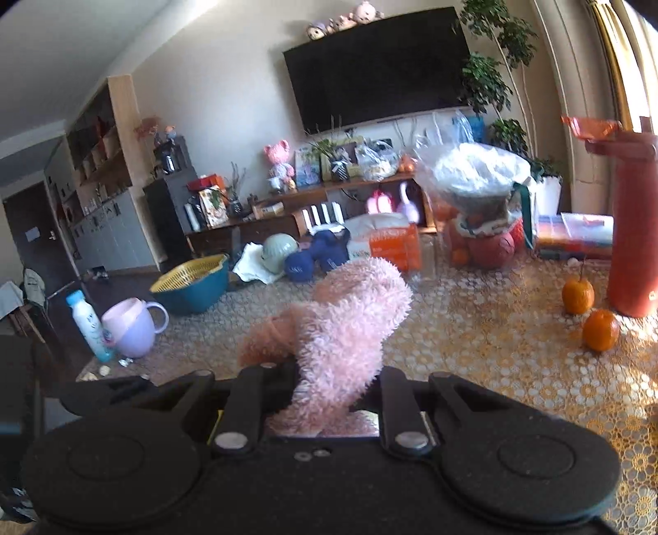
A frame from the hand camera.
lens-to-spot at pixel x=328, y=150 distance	189.4 cm
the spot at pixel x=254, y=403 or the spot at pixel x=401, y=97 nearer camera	the spot at pixel x=254, y=403
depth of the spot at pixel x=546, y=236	43.7 cm
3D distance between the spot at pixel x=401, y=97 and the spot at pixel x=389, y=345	170.4 cm
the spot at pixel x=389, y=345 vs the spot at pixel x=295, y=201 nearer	the spot at pixel x=389, y=345
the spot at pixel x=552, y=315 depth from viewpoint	31.9 cm
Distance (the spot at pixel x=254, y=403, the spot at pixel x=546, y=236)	56.3 cm
